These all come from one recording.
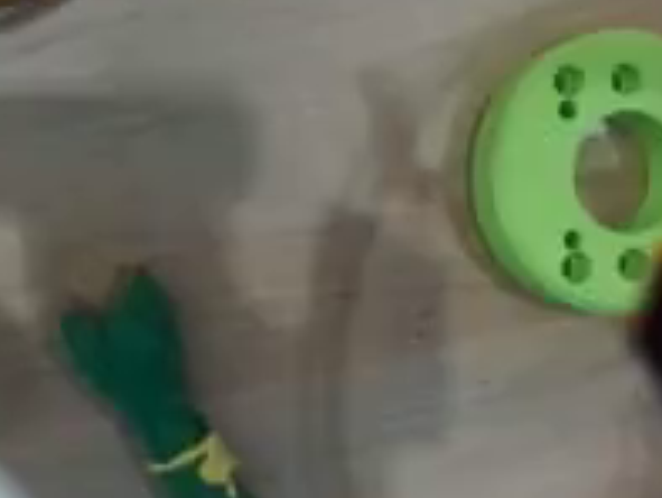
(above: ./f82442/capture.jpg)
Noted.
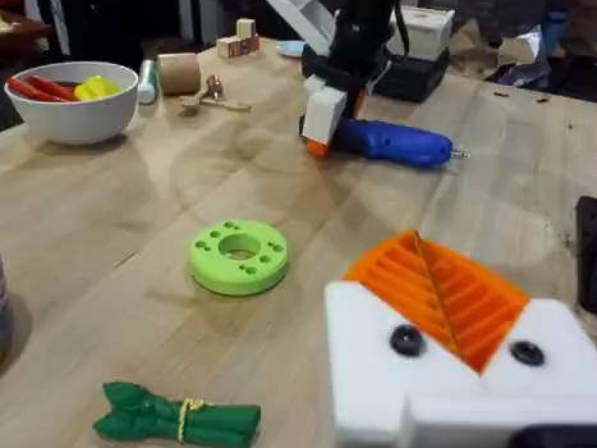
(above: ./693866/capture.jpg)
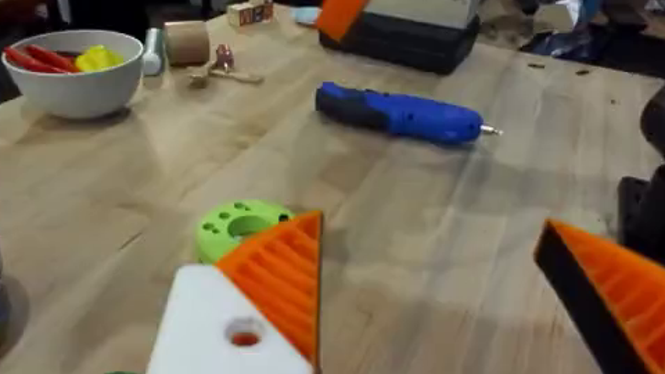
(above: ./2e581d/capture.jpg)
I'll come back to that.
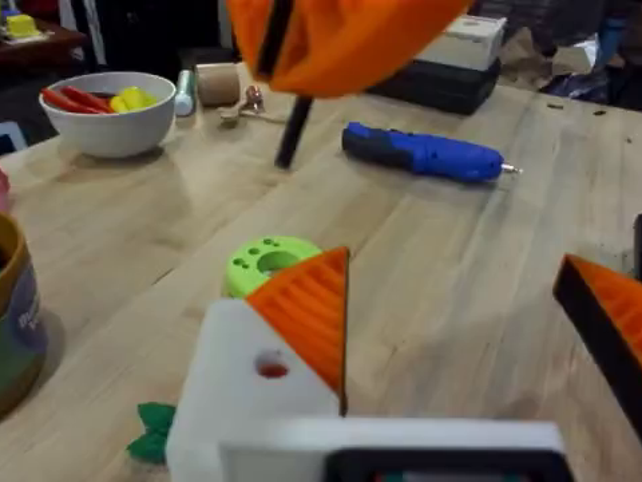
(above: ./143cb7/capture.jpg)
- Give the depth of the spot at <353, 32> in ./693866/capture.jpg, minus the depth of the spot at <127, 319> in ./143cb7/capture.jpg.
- 4.5 in
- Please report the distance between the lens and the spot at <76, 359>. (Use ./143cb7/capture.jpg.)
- about 14.0 in
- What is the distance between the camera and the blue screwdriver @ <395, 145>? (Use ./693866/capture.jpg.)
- about 22.9 in
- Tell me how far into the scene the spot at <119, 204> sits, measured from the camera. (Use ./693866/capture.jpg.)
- about 19.5 in
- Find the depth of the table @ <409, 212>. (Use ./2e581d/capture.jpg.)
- about 19.1 in
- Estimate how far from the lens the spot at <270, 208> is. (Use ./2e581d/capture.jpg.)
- about 17.3 in
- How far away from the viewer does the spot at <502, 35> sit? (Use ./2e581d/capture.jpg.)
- about 40.6 in
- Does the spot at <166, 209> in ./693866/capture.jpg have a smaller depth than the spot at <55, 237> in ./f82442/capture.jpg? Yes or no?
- no
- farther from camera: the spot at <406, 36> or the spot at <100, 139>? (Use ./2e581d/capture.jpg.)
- the spot at <406, 36>
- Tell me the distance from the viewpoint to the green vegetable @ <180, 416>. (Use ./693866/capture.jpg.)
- about 11.2 in
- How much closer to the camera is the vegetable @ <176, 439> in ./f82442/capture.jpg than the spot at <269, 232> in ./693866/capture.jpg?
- 2.4 in
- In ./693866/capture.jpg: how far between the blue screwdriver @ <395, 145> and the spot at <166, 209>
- about 11.3 in
